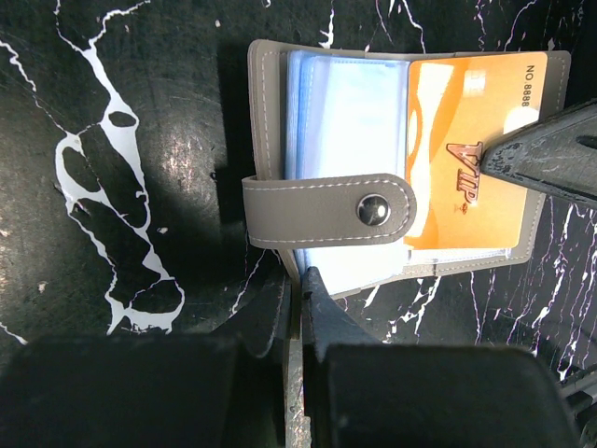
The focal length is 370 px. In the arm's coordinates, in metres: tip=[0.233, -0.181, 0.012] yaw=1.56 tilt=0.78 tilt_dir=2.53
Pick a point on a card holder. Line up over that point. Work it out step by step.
Card holder: pixel (291, 214)
Where the gripper would land: (288, 270)
Offset right in the image ~ -0.016 m
Offset up in the image ~ 0.033 m
Image right, in the arm's axes = (cos(yaw), sin(yaw)) = (cos(1.56), sin(1.56)) = (0.011, 1.000)
Image up, in the arm's axes = (-sin(yaw), cos(yaw)) = (-1.000, 0.011)
Move = offset right * image right + offset up * image up = -0.016 * (0.011, 1.000) + 0.033 * (-1.000, 0.011) = (-0.033, -0.016) m
Goal = tip + move = (0.233, -0.181) + (-0.033, -0.016) = (0.200, -0.197) m
Length of the move = sqrt((-0.033)**2 + (-0.016)**2) = 0.037 m
Already lined up (within 0.02 m)? 0.037 >= 0.02, so no
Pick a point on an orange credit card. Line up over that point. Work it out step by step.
Orange credit card: pixel (467, 102)
Where the gripper would land: (288, 270)
Offset right in the image ~ 0.074 m
Offset up in the image ~ 0.071 m
Image right, in the arm's axes = (cos(yaw), sin(yaw)) = (cos(1.56), sin(1.56)) = (0.011, 1.000)
Image up, in the arm's axes = (-sin(yaw), cos(yaw)) = (-1.000, 0.011)
Move = offset right * image right + offset up * image up = 0.074 * (0.011, 1.000) + 0.071 * (-1.000, 0.011) = (-0.070, 0.075) m
Goal = tip + move = (0.233, -0.181) + (-0.070, 0.075) = (0.163, -0.106) m
Length of the move = sqrt((-0.070)**2 + 0.075**2) = 0.103 m
Already lined up (within 0.02 m)? 0.103 >= 0.02, so no
